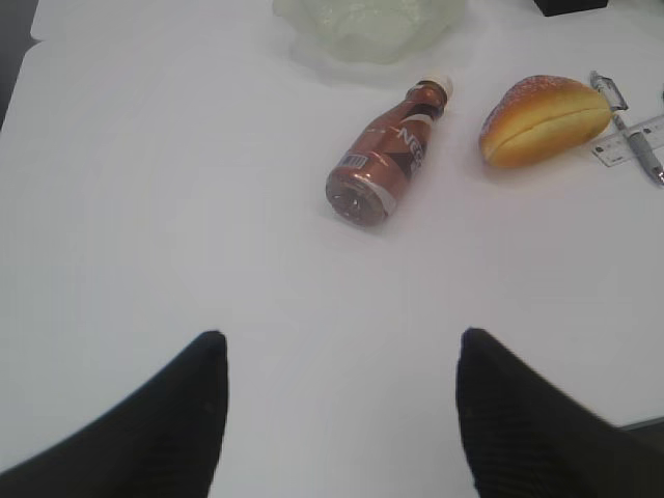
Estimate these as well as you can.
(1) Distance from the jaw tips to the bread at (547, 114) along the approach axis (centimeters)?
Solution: 31.4 cm.
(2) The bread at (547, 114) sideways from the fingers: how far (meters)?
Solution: 0.165 m to the right.
